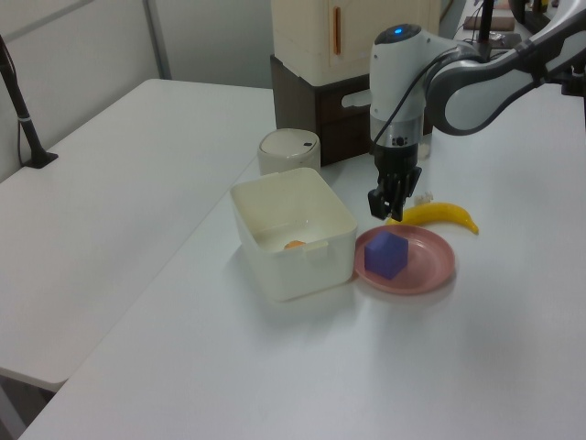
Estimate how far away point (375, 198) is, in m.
0.971
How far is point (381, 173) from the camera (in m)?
0.966
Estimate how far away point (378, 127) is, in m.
0.910
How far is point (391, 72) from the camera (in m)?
0.843
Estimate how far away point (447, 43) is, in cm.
84.6
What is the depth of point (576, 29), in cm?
73.5
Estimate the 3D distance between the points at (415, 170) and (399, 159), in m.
0.104
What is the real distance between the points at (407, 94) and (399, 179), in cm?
17.7
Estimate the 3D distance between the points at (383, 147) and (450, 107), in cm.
19.2
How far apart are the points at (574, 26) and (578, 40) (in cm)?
2.0
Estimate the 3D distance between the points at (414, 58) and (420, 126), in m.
0.121
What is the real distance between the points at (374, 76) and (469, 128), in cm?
16.9
